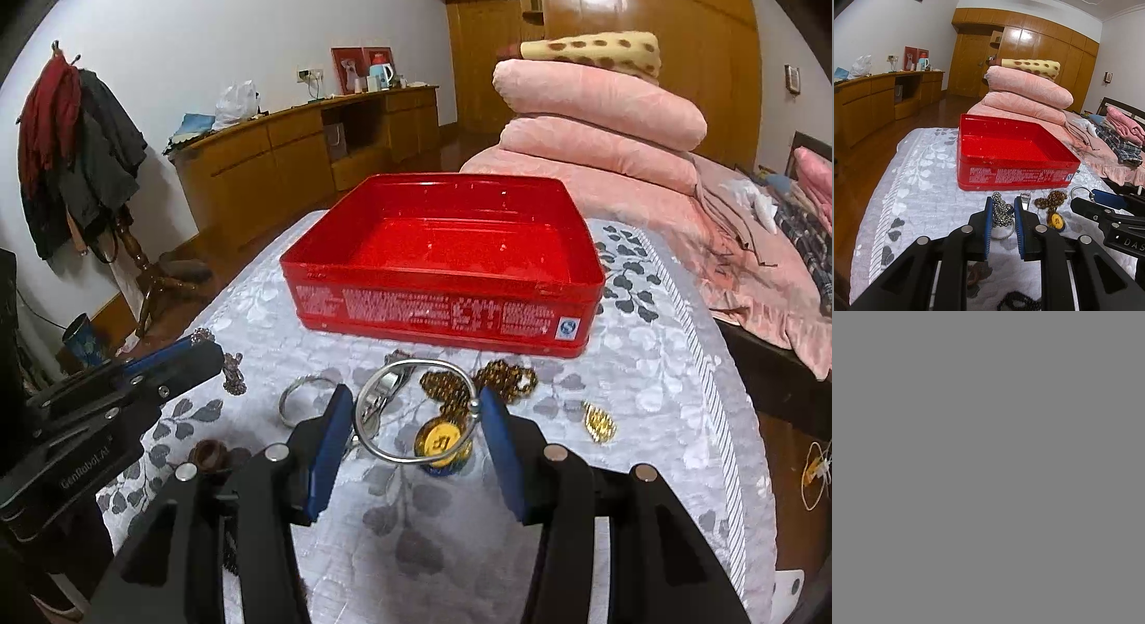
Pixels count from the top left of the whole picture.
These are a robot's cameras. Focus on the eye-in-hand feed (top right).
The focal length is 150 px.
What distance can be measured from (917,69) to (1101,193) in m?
2.449

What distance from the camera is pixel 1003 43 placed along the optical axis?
259.1cm

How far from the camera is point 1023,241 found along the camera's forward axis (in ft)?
0.214

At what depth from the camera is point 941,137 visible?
1.300ft

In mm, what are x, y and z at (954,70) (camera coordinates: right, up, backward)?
(-1008, 2328, -3488)

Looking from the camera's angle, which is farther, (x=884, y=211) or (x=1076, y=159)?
(x=1076, y=159)

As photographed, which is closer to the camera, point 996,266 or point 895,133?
point 996,266

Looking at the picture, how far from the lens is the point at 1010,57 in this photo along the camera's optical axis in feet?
9.020

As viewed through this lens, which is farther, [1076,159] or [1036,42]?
[1036,42]

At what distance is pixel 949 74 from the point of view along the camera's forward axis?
355.8 cm

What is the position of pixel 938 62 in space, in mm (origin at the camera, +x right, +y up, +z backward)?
(-1235, 2182, -2791)

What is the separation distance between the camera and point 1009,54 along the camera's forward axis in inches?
106.65

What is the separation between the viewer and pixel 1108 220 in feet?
0.287

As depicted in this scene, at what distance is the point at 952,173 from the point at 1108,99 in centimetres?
301.5

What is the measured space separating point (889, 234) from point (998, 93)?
1.012 m

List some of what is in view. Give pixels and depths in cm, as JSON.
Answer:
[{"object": "grey floral bedspread", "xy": [920, 191], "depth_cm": 22.0}]

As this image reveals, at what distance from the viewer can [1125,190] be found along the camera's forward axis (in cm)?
83.1

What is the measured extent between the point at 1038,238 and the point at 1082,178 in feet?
1.164
